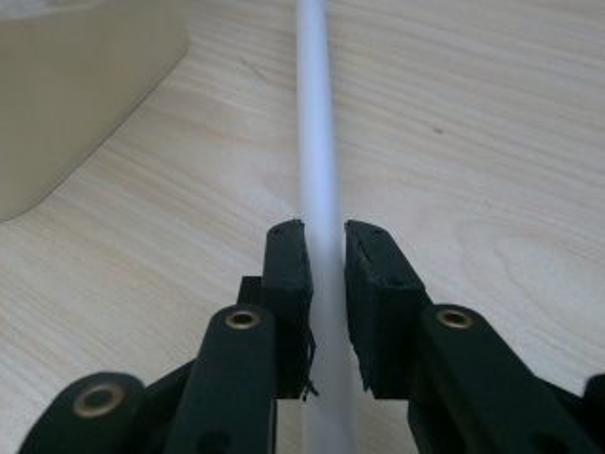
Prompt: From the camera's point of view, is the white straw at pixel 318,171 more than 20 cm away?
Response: no

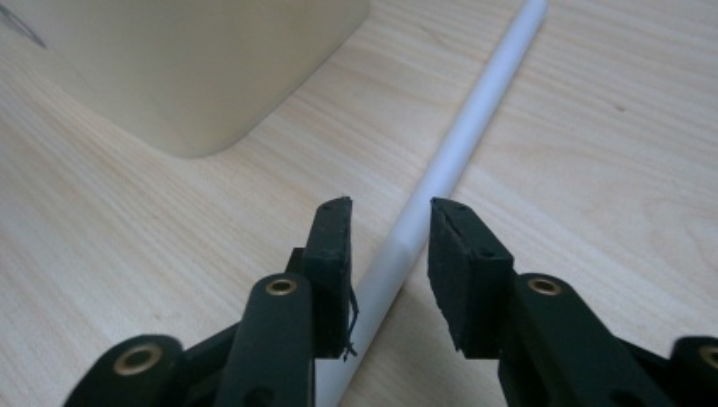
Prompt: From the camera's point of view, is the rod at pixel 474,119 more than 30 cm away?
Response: no

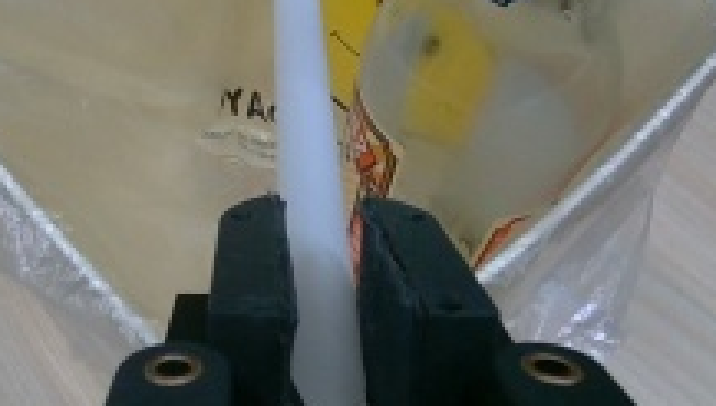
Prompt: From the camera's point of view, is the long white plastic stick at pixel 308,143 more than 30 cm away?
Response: no

